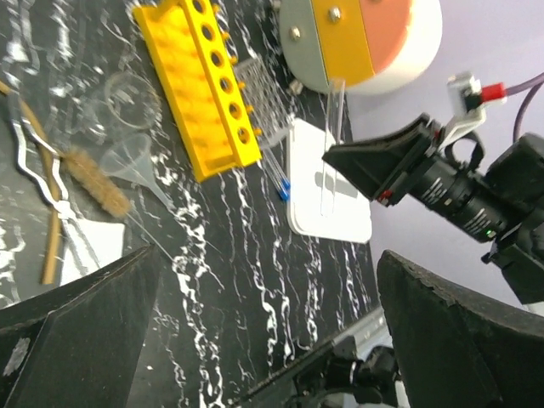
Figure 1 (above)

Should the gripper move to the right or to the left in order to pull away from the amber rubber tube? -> right
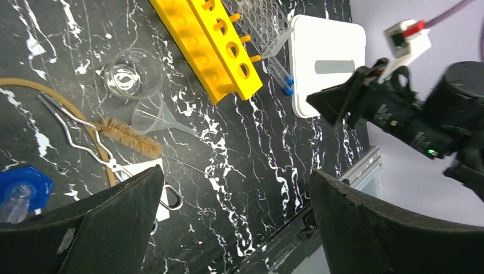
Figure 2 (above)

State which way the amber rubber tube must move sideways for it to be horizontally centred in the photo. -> right
